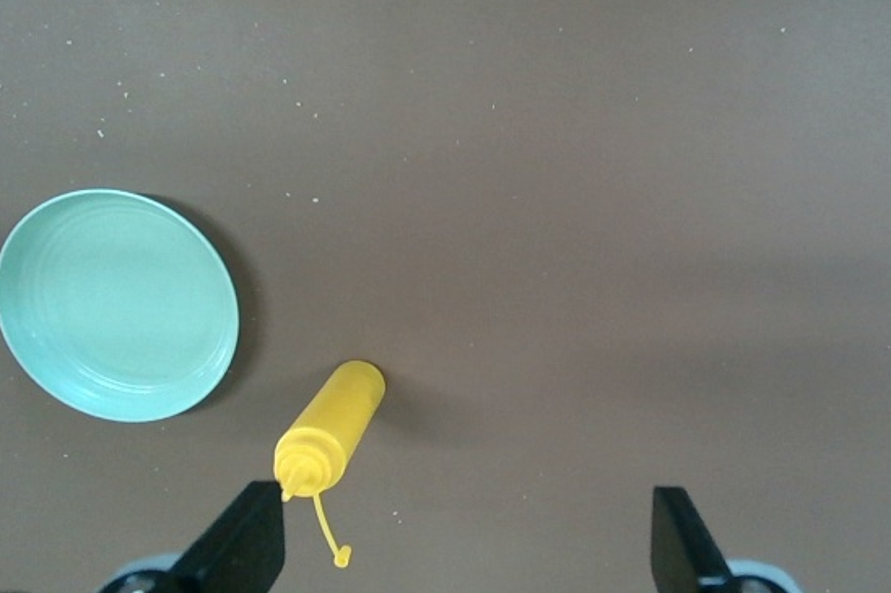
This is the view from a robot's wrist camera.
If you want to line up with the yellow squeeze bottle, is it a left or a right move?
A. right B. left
B
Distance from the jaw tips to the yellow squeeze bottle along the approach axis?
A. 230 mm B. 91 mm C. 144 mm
A
